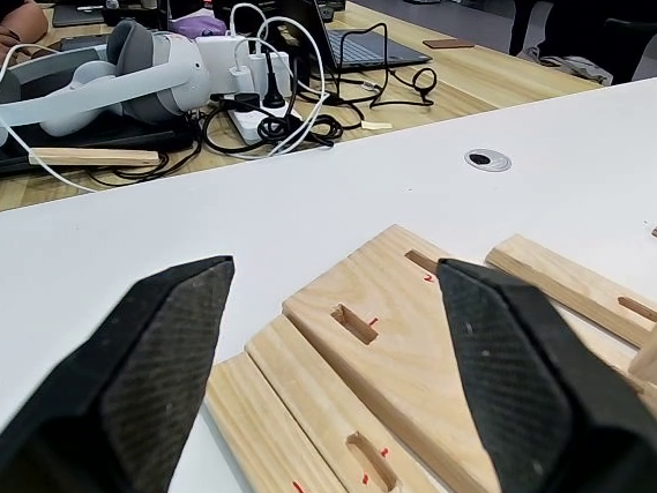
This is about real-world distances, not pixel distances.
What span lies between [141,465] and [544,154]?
56.5 cm

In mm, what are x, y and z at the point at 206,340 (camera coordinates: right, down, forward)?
(-29, 22, 84)

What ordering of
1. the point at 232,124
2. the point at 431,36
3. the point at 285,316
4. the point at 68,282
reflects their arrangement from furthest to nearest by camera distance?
the point at 431,36
the point at 232,124
the point at 68,282
the point at 285,316

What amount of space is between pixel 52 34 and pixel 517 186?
1268 mm

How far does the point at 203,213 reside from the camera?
0.379 meters

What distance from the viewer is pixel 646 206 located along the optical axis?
398mm

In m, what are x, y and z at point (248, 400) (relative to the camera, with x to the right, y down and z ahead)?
(-0.047, 0.091, 0.205)

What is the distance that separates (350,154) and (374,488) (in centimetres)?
39.4

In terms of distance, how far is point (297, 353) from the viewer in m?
0.228

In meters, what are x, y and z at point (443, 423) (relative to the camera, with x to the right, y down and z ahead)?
(0.064, 0.098, 0.191)

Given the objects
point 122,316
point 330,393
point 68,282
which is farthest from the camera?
point 68,282

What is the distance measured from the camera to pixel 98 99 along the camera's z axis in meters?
0.418

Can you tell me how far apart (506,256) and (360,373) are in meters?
0.176

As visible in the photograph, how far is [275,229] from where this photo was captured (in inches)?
14.17

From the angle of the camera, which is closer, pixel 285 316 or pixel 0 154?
pixel 285 316

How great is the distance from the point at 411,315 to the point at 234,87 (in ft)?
1.495

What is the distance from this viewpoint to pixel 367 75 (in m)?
0.745

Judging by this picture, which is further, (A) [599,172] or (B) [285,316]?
(A) [599,172]

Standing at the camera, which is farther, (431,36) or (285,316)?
(431,36)

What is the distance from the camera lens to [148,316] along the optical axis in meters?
0.065

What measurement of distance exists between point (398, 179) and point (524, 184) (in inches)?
6.06

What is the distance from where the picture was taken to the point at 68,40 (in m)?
0.924

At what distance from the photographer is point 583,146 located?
507 millimetres
